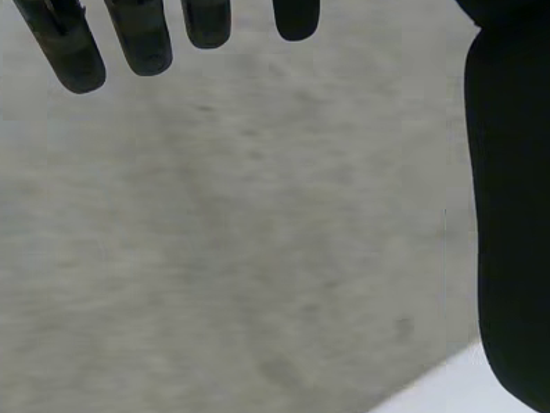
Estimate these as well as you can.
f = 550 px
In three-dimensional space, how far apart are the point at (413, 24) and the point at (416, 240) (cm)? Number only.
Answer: 31.7
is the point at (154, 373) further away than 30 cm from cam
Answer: yes
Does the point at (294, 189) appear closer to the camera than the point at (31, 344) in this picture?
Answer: no
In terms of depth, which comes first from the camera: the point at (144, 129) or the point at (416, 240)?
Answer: point at (144, 129)
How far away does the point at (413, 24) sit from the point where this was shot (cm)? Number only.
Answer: 79.3
